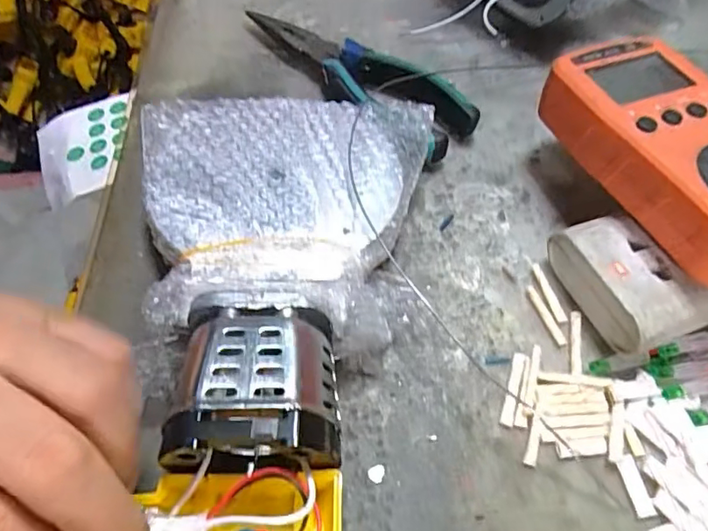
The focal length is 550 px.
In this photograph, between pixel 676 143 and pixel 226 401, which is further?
pixel 676 143

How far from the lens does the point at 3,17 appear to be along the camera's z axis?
3.797 feet

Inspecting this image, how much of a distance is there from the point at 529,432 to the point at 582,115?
0.14 m

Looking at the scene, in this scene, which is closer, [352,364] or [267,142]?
[352,364]

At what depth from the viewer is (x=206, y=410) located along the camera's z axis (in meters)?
0.17

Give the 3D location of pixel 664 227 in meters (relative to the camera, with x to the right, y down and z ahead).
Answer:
(0.130, -0.016, 0.226)

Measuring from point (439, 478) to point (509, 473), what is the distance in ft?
0.09

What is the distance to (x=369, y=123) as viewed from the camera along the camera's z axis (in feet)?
0.90

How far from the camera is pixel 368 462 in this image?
21.2 cm

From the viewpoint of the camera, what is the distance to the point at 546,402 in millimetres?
225

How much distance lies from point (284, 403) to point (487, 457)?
0.09m

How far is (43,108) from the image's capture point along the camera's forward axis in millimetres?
1243

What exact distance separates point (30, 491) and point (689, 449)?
0.740ft

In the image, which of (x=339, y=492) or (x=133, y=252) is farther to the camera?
(x=133, y=252)

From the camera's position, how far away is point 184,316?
0.20 m

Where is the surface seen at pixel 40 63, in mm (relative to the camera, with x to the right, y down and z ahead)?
(-703, -454, 1227)

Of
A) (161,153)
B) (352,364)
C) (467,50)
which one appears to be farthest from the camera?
(467,50)

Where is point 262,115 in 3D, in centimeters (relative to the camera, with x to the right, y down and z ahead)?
(-4.8, -7.8, 28.2)

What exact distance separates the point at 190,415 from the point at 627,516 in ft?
0.54

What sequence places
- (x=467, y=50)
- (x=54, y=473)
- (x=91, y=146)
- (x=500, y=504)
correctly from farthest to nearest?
(x=467, y=50) → (x=91, y=146) → (x=500, y=504) → (x=54, y=473)

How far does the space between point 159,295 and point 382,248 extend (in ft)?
0.31

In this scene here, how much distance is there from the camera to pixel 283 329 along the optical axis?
18.8 centimetres

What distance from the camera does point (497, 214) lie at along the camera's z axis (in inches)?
11.02
